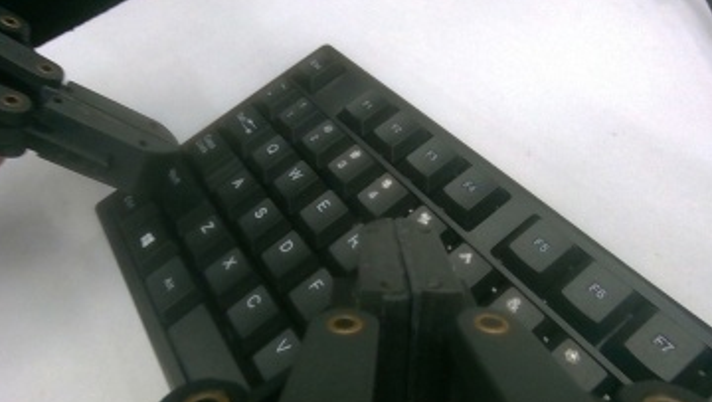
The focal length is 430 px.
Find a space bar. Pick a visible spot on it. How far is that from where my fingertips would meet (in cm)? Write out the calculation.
Where the fingertips would meet: pixel (389, 248), depth ≈ 11.2 cm
Space bar: pixel (194, 333), depth ≈ 13.8 cm
Ahead = object depth - fingertip depth = 13.8 - 11.2 = 2.6 cm
Right of the fingertips ≈ -6.1 cm
Down from the fingertips ≈ 2.9 cm
Straight-line distance = √(ahead² + right² + down²) = √(2.6² + (-6.1)² + 2.9²) = 7.2 cm
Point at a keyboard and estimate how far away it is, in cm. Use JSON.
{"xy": [325, 159], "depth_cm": 16.3}
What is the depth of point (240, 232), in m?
0.16
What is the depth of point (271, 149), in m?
0.17
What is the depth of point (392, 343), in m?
0.08
